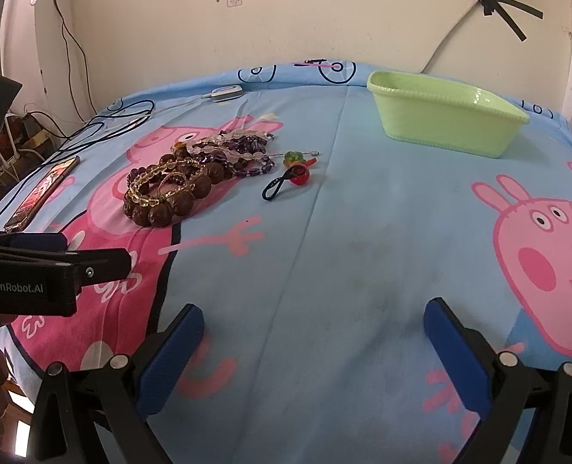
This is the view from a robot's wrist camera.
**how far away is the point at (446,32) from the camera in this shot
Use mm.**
About 326mm.

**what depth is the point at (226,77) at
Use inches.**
About 18.6in.

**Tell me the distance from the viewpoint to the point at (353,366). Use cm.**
About 9.4cm.

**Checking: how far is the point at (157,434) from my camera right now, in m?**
About 0.076m.

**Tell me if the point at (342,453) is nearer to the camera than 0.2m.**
Yes.

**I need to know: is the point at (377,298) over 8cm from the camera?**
Yes.

